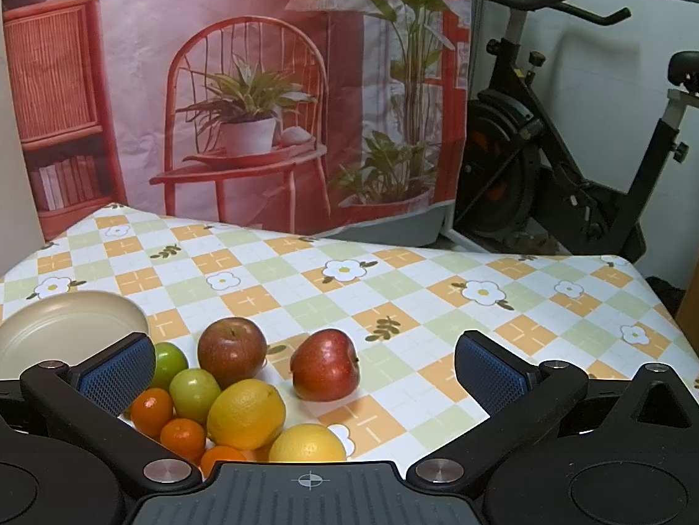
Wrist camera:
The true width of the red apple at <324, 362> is 0.057 m.
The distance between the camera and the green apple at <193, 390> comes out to 0.356 m.
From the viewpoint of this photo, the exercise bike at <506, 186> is 1.410 m away.
